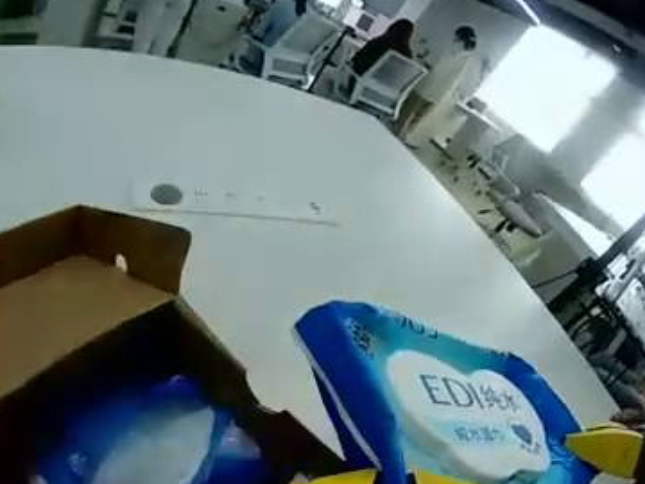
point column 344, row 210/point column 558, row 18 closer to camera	Point column 344, row 210.
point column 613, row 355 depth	1.34 m.
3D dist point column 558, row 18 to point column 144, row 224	5.16 m.
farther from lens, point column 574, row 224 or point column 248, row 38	Point column 248, row 38.
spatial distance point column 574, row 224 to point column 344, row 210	1.92 m.
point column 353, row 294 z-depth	0.43 m.
